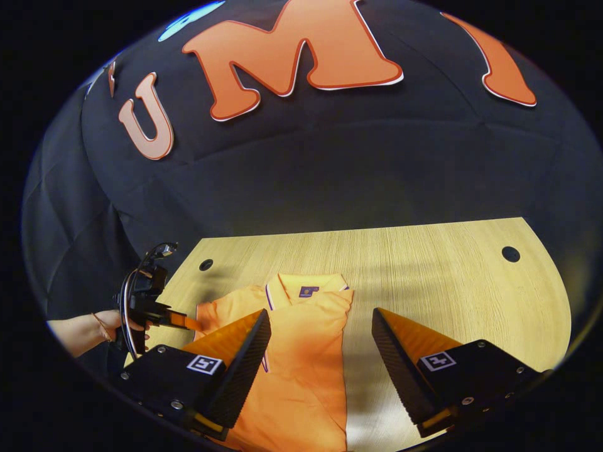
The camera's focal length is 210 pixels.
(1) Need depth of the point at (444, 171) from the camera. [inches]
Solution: 12.7 in.
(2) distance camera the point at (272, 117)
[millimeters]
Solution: 325 mm.
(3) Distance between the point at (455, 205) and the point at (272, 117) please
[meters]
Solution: 0.458 m.
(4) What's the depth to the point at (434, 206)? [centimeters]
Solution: 40.2 cm.
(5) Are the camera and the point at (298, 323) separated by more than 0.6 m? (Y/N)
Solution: N.
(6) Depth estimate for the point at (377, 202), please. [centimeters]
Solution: 43.8 cm.
